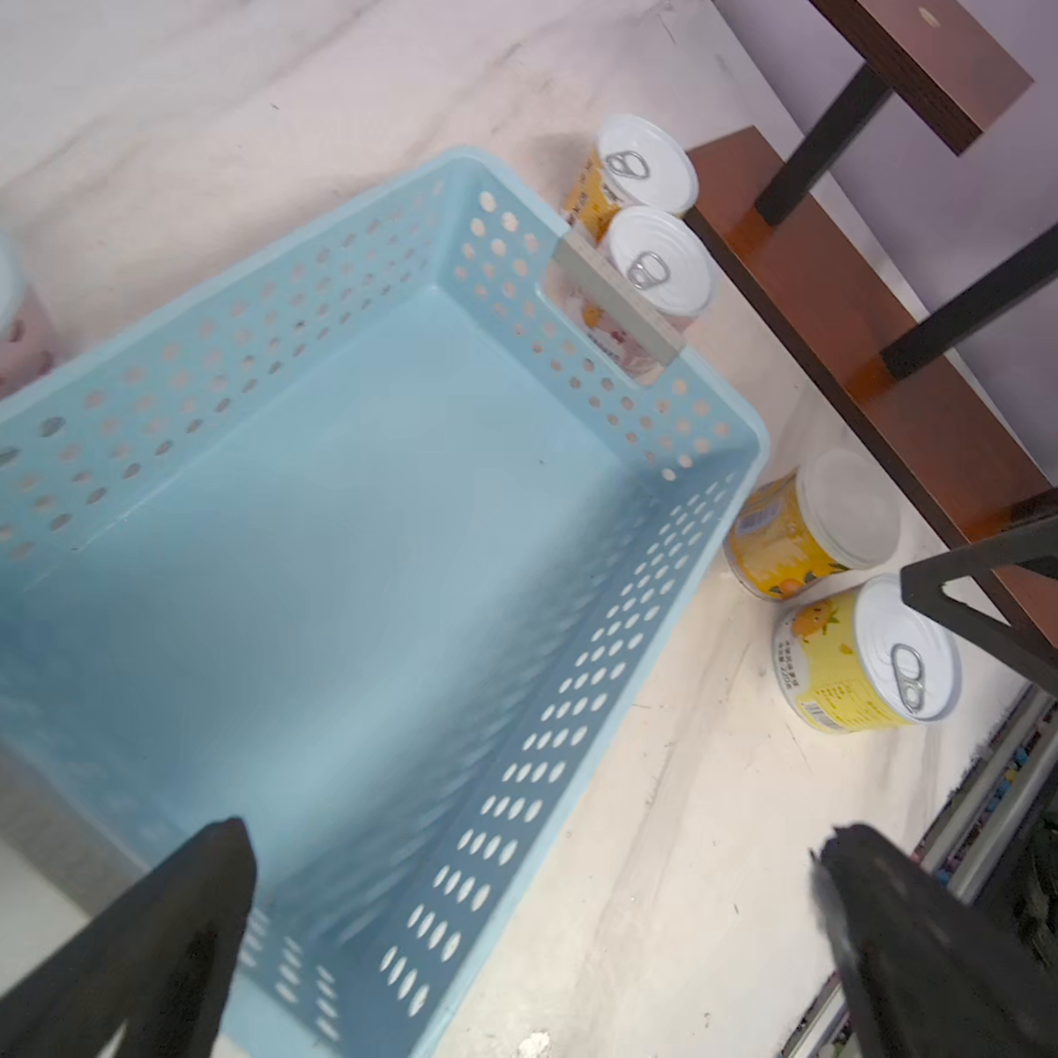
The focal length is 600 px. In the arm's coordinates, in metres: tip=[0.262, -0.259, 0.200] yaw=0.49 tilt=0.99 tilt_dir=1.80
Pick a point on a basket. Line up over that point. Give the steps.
Basket: at (297, 575)
Where the gripper would land: (384, 850)
Offset right in the image ≈ -0.052 m
Offset up in the image ≈ 0.104 m
Image right, in the arm's axes = (cos(yaw), sin(yaw)) = (cos(0.49), sin(0.49)) = (0.882, 0.471)
Image up, in the arm's axes = (-sin(yaw), cos(yaw)) = (-0.471, 0.882)
Move = offset right × image right + offset up × image up = -0.052 × (0.882, 0.471) + 0.104 × (-0.471, 0.882) = (-0.095, 0.067) m
Target = tip + move = (0.262, -0.259) + (-0.095, 0.067) = (0.167, -0.192) m
Distance to move = √((-0.095)² + 0.067²) = 0.116 m
Lined up before the move (within 0.02 m)? 0.116 ≥ 0.02, so no
